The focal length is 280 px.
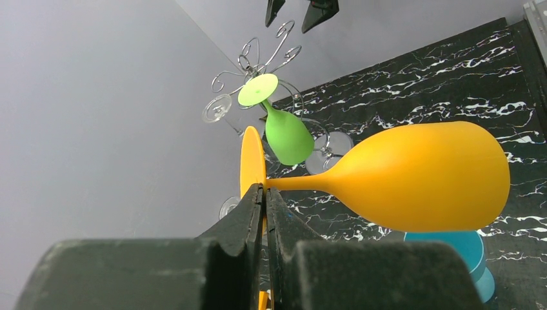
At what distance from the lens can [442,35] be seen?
2.342 ft

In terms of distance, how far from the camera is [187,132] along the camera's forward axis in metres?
0.781

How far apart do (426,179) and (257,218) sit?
12.0 cm

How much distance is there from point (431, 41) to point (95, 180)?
0.890 metres

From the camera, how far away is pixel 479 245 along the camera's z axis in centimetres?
31.7

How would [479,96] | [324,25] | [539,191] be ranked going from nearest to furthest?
[539,191]
[479,96]
[324,25]

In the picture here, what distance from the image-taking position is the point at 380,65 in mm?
818

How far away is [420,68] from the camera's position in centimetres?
71.7

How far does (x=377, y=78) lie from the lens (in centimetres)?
79.5

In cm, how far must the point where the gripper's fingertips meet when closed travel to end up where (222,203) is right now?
70.0

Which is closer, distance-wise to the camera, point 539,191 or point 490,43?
point 539,191

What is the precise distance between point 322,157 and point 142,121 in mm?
466

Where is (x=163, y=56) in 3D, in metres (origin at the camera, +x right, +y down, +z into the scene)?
(-0.287, -0.277, 0.760)

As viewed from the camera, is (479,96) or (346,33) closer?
(479,96)

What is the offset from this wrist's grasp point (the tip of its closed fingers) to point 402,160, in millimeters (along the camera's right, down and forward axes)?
(85, -16, 21)

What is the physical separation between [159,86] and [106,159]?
0.242 m

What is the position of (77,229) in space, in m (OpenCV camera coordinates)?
(-0.375, 0.141, 0.543)

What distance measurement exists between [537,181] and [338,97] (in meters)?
0.518

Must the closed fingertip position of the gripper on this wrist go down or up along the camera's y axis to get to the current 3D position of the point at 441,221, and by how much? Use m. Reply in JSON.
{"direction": "down", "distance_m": 0.024}

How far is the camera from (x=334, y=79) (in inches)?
36.22

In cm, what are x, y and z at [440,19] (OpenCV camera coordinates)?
(42.9, -34.2, 68.4)

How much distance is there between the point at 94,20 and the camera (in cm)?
63.0

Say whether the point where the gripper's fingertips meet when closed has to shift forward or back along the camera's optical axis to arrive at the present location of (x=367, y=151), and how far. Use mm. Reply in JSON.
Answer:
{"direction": "forward", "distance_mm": 34}

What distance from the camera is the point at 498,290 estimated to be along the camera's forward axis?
1.333ft

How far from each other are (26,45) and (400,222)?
694mm

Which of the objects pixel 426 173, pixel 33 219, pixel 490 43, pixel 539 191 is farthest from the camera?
pixel 490 43
